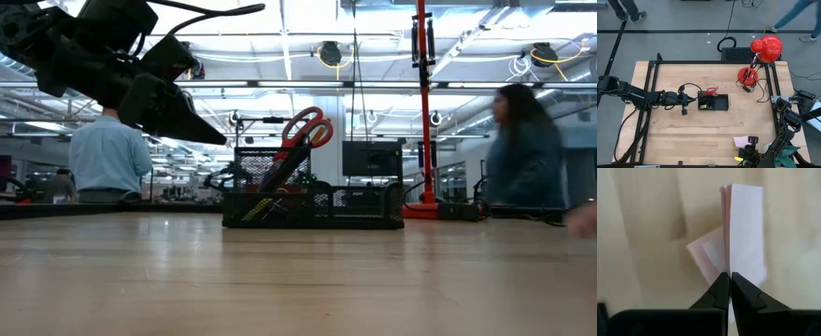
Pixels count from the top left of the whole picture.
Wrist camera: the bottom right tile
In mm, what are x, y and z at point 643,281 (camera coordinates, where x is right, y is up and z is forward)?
(-54, -25, 127)

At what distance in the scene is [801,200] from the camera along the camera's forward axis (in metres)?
0.19

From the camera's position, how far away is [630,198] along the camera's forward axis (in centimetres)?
11.5

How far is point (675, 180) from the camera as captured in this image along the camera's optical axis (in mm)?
126

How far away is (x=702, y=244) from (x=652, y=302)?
6.7 cm

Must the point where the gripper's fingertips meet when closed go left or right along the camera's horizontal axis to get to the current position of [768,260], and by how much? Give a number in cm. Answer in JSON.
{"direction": "right", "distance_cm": 5.8}

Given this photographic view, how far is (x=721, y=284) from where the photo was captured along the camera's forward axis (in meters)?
0.08

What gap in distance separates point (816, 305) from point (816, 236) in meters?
0.11

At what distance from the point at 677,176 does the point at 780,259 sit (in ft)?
0.50

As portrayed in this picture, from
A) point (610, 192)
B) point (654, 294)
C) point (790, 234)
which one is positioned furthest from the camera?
point (790, 234)

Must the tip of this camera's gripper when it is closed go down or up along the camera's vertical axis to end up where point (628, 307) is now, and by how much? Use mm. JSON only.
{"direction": "down", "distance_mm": 27}

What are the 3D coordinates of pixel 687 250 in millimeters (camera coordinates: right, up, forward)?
(-20, 2, 138)

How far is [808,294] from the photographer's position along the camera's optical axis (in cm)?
22.3

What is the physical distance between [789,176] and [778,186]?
2.2 cm

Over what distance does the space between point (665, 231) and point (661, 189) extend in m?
0.03

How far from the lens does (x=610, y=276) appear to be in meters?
0.12

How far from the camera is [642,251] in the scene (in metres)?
0.12

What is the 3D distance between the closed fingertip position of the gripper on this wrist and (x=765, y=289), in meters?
0.10

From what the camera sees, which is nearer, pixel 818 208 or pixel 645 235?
pixel 645 235

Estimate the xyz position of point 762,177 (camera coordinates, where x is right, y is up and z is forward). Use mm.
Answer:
(58, 80, 161)

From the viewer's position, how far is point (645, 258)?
12.5 centimetres

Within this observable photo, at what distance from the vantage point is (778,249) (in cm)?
18.5

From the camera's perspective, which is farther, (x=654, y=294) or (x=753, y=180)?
(x=753, y=180)

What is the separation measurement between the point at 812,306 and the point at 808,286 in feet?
0.13

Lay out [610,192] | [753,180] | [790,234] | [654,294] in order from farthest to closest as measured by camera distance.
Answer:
[790,234] → [753,180] → [654,294] → [610,192]

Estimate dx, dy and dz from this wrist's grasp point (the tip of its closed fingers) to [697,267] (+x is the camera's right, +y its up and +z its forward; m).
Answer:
(-0.025, 0.004, 0.034)

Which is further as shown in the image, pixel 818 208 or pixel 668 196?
pixel 818 208
